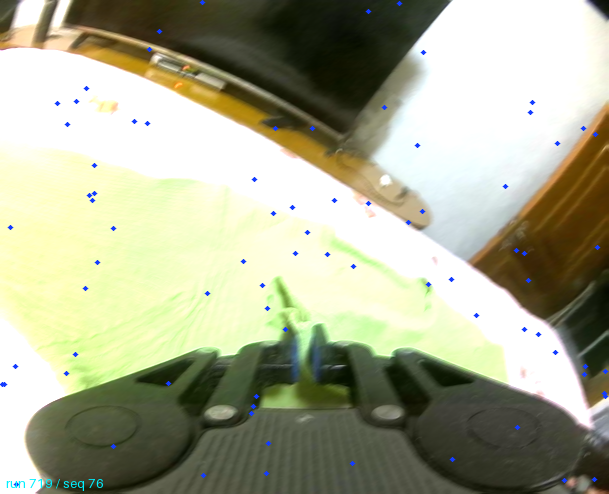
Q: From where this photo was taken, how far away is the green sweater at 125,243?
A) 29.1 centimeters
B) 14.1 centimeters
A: B
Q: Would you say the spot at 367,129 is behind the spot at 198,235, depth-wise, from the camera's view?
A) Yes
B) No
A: A
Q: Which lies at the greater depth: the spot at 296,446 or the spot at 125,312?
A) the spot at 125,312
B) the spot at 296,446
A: A
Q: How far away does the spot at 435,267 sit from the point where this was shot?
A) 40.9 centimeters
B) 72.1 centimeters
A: A
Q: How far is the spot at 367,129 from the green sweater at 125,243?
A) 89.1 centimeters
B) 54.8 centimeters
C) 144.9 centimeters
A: A
